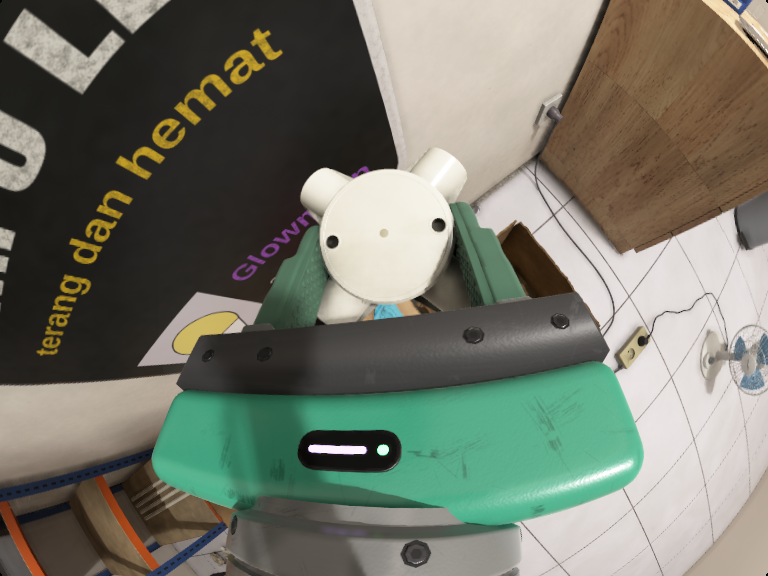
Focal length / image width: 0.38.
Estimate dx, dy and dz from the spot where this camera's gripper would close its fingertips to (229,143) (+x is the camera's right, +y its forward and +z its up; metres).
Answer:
(-0.141, 0.060, 0.098)

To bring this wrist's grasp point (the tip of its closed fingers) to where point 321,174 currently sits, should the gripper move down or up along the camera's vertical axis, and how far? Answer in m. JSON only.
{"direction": "up", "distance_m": 0.028}

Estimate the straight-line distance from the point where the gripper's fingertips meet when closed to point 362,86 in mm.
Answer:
203

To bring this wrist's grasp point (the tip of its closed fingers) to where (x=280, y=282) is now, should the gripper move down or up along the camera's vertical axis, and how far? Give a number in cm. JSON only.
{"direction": "down", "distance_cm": 2.9}

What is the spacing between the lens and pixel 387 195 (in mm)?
129

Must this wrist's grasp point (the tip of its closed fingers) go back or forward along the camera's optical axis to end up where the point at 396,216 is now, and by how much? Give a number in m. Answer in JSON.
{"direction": "back", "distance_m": 0.021}

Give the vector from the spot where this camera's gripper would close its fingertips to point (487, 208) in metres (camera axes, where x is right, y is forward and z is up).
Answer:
(0.337, 0.730, 0.230)

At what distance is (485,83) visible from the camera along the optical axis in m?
0.358

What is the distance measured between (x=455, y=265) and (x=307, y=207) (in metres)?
0.083

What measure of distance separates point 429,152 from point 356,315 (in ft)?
0.294

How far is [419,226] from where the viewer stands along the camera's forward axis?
12.7 cm

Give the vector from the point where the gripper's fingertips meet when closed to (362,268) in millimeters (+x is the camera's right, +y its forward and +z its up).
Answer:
(-12, -18, -22)

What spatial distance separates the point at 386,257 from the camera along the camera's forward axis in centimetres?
12.9

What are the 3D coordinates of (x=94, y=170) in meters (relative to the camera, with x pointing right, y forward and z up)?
(-0.220, 0.126, 0.089)

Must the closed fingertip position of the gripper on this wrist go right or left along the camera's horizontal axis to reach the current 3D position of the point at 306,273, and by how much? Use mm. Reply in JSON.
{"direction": "left", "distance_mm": 35}

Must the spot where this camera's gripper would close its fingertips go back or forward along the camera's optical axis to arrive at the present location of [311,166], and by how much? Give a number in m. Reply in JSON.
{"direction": "forward", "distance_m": 0.160}

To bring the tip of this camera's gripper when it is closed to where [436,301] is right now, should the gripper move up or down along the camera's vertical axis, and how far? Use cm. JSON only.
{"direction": "down", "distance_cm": 3.7}

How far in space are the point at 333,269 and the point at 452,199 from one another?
69mm

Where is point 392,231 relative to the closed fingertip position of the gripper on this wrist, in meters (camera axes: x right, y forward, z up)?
(0.001, -0.020, -0.005)

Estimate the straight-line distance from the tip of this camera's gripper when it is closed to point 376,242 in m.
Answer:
0.023
